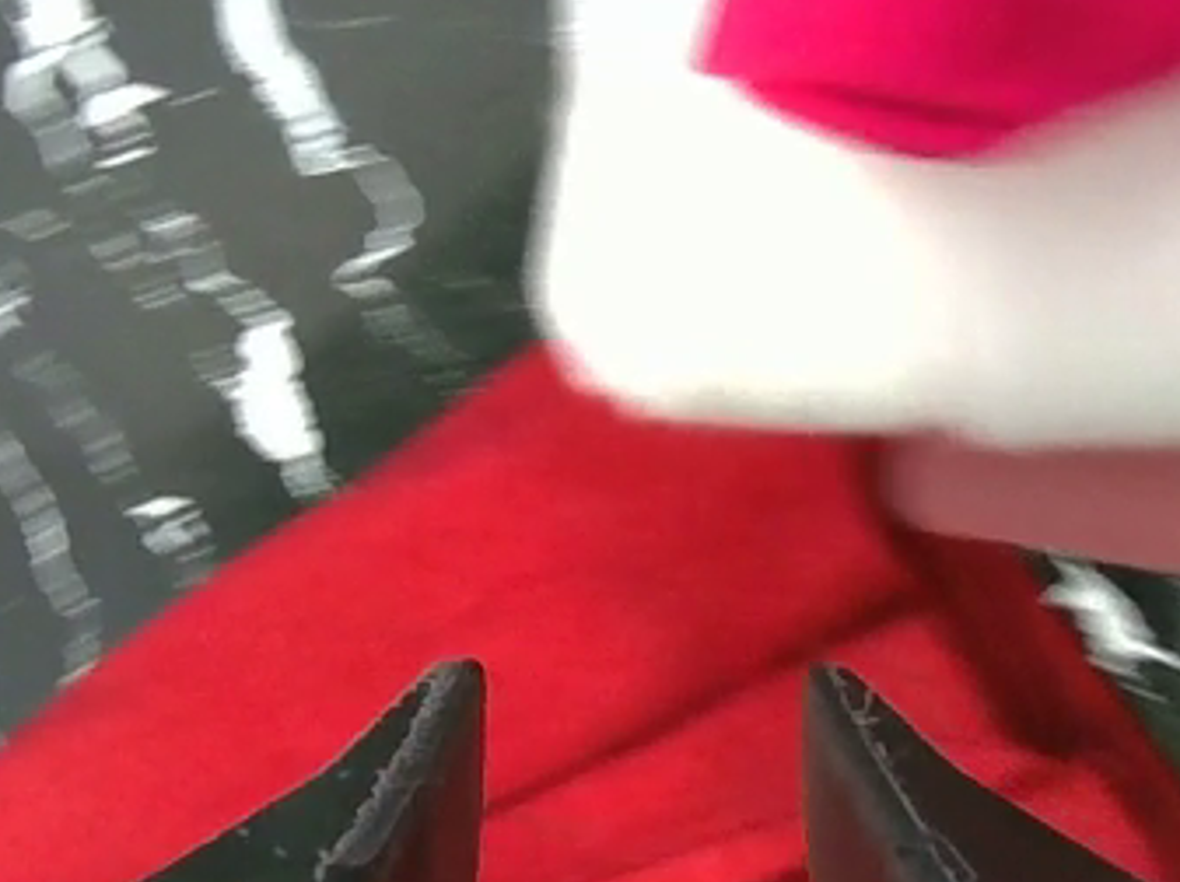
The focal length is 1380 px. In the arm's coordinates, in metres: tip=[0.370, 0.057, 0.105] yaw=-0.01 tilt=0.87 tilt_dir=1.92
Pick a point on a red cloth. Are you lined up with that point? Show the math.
Red cloth: at (646, 579)
Spot straight below the gripper: (849, 600)
Offset right in the picture ≈ -0.037 m
Offset up in the picture ≈ 0.002 m
Picture right, in the arm's axes = (cos(yaw), sin(yaw)) = (cos(-0.01), sin(-0.01)) = (1.000, -0.010)
Picture up, in the arm's axes = (-sin(yaw), cos(yaw)) = (0.010, 1.000)
Move = offset right · picture right + offset up · picture up = -0.037 · (1.000, -0.010) + 0.002 · (0.010, 1.000) = (-0.037, 0.002) m
Target = tip + move = (0.370, 0.057) + (-0.037, 0.002) = (0.333, 0.059) m
Distance to move = √((-0.037)² + 0.002²) = 0.037 m
Lined up (within 0.02 m)? 0.037 ≥ 0.02, so no
